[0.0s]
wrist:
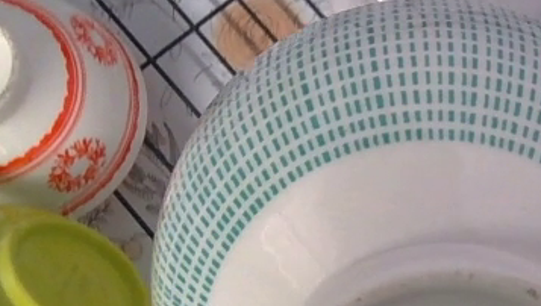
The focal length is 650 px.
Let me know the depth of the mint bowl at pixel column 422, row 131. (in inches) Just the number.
3.6
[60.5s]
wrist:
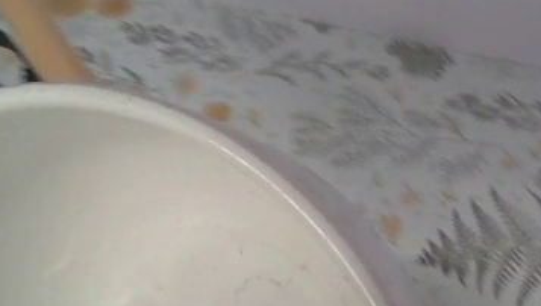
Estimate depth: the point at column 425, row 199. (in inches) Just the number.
19.0
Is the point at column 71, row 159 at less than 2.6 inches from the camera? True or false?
false
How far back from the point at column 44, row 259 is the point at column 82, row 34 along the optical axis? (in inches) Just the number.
17.3
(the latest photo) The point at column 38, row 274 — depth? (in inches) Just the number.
5.6
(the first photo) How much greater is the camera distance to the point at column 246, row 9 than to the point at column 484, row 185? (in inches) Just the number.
10.9
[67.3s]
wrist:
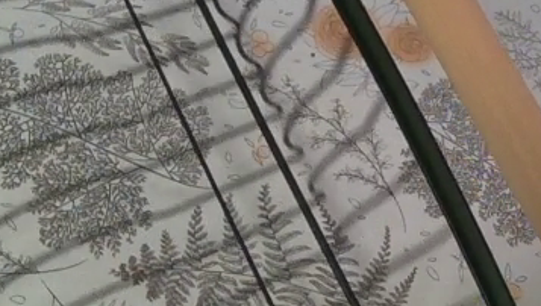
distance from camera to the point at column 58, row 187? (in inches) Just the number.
14.5
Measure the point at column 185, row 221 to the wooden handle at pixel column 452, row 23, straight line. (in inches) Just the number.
8.5
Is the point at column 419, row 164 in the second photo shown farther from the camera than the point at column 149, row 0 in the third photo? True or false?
true
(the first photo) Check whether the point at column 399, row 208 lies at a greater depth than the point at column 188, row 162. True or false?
false
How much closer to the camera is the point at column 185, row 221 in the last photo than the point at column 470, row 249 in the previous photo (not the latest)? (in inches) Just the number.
3.8
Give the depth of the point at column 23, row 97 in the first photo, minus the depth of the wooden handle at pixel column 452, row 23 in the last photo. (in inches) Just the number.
3.9
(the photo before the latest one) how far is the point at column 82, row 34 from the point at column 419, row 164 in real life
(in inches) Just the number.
11.6
